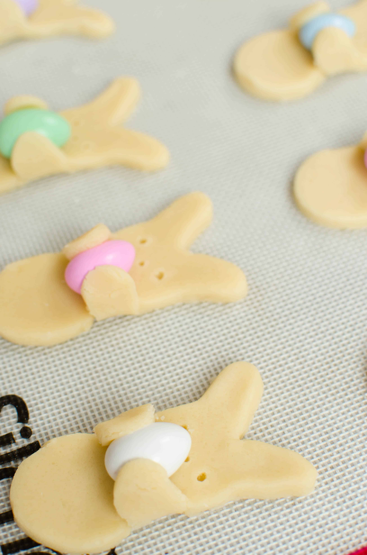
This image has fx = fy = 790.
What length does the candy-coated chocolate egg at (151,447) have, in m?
Around 0.024 m long.
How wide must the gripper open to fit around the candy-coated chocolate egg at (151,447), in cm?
I'd say 1.5 cm.
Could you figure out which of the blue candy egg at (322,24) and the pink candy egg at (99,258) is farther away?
The blue candy egg is the farther one.
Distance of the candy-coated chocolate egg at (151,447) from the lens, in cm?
Somewhere near 21.9 cm.
